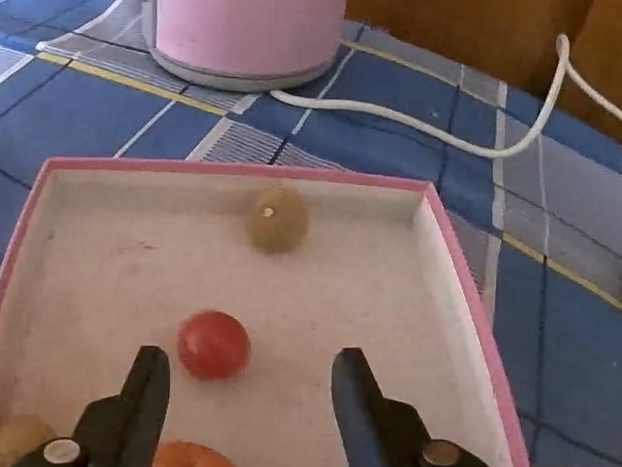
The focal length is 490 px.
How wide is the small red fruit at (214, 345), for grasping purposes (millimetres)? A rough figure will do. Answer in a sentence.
I'd estimate 26 mm.
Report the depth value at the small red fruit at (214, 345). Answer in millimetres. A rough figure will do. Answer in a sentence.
Its depth is about 171 mm.
